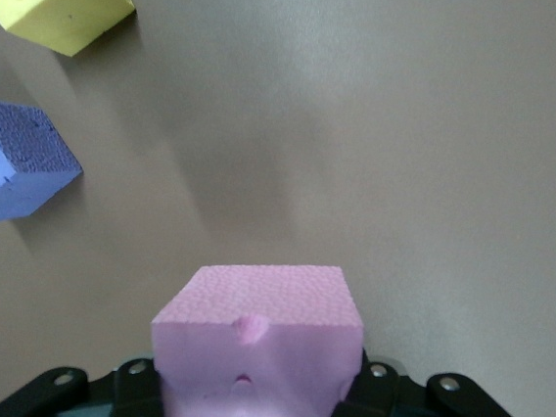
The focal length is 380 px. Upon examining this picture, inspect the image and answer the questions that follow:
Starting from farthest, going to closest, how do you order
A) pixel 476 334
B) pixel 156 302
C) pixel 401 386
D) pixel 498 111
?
pixel 156 302 → pixel 476 334 → pixel 498 111 → pixel 401 386

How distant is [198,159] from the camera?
0.281m

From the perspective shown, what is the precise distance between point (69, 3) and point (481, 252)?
0.315 meters

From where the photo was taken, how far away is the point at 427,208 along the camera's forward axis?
0.263 meters

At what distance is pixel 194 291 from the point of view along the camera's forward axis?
0.126 m

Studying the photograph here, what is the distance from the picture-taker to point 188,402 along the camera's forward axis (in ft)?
0.349

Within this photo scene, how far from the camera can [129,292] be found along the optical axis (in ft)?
0.997

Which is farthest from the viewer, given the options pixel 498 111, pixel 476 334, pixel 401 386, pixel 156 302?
pixel 156 302

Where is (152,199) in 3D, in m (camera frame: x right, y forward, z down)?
(-0.095, 0.290, -0.007)

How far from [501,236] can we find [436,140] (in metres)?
0.082

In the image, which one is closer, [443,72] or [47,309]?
[443,72]

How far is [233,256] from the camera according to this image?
288mm

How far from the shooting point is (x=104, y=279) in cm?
30.5

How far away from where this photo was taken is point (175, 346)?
105 mm

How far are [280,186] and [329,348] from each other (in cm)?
18.0

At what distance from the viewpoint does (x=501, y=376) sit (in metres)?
0.271

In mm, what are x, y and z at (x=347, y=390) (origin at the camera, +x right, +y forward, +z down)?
(19, 105, 50)

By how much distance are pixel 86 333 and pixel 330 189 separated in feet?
0.753

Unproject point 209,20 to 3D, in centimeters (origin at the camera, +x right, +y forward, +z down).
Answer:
(-4.8, 26.6, -13.3)

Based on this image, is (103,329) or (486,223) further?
(103,329)

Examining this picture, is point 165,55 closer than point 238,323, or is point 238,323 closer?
point 238,323

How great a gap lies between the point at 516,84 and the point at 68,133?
0.324m

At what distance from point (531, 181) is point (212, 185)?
223 mm
